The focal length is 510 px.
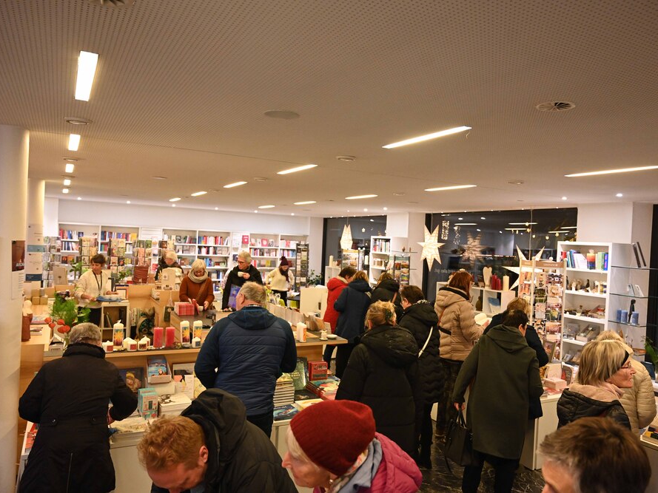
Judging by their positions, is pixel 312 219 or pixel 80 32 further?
pixel 312 219

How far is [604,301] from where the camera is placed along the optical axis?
8.28 m

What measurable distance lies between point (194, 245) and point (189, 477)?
1491 centimetres

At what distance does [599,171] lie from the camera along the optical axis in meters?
5.23

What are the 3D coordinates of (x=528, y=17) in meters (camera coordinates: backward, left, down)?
(-1.90, -0.75, -0.86)

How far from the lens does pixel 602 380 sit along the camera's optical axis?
2.91m

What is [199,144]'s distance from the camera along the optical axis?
4.86 m

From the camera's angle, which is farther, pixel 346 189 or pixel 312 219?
pixel 312 219

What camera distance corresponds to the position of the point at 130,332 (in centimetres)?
812

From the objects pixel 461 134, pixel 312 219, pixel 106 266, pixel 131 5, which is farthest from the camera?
pixel 312 219

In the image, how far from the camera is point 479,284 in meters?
11.0

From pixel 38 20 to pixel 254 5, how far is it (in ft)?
3.12

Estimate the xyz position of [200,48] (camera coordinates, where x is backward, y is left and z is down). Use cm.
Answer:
(-241, 60, -93)

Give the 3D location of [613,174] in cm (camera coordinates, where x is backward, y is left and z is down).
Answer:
(-531, -298, -76)

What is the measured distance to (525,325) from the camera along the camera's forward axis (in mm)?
4003

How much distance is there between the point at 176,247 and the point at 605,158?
13573 millimetres

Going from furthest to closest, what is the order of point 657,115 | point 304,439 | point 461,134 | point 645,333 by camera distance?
point 645,333 → point 461,134 → point 657,115 → point 304,439

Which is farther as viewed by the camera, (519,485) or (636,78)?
(519,485)

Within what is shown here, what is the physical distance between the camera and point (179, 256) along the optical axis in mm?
15999

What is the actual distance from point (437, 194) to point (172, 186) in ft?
15.0

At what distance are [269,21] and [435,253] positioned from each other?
29.9 feet

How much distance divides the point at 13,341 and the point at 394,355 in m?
3.01

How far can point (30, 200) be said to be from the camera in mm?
8765
